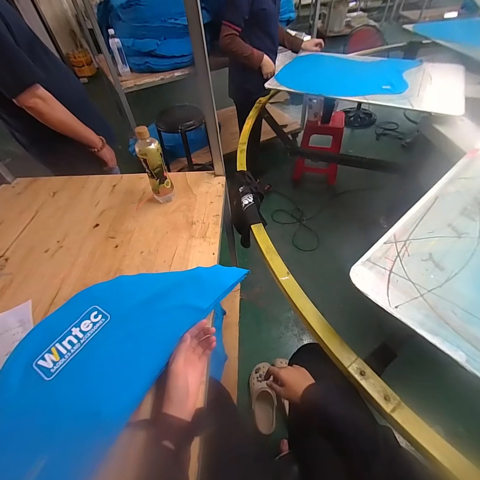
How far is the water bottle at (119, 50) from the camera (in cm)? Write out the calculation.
Endpoints: (110, 28), (126, 76)
Real size ~ 28.5 cm
Size in pixels = sqrt((126 - 110)**2 + (76 - 28)**2) = 51 px
Focal length ~ 250 px
Distance = focal length * real size / size in pixels = 250 * 28.5 / 51 = 139.7 cm
